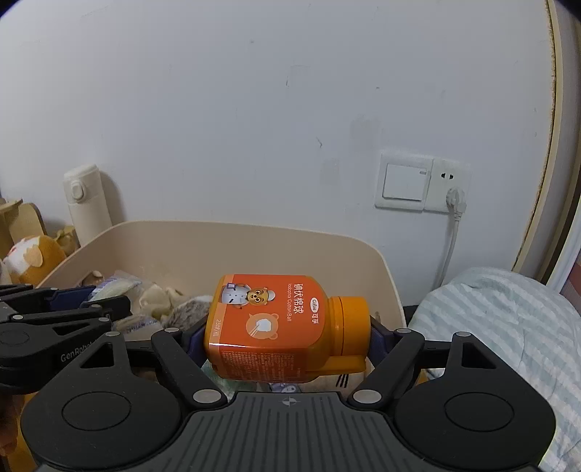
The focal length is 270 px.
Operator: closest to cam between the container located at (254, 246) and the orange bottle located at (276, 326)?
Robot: orange bottle
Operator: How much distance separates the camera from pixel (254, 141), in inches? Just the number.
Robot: 13.5
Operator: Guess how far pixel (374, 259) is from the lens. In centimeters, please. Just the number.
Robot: 22.5
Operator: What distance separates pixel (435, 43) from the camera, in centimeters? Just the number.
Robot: 25.9
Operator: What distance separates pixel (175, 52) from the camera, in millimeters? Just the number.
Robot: 266
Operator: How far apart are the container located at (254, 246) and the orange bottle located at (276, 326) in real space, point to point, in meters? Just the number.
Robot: 0.170
